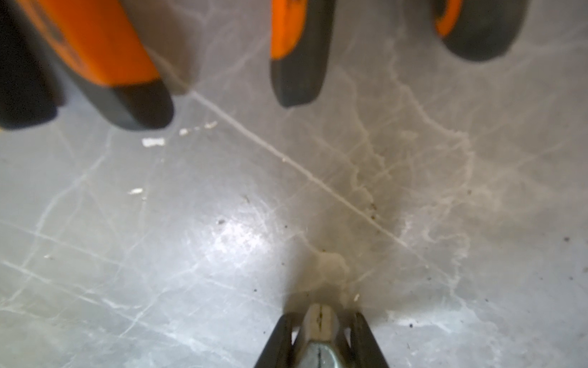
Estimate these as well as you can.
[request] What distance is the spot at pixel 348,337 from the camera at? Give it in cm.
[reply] Its depth is about 8.6 centimetres.
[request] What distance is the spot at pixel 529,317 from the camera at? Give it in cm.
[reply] Its depth is about 7.6 centimetres.
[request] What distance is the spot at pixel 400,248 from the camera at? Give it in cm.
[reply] Its depth is about 7.0 centimetres.
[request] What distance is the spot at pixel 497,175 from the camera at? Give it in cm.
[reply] Its depth is about 5.8 centimetres.
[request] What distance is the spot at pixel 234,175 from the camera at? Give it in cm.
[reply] Its depth is about 6.7 centimetres.
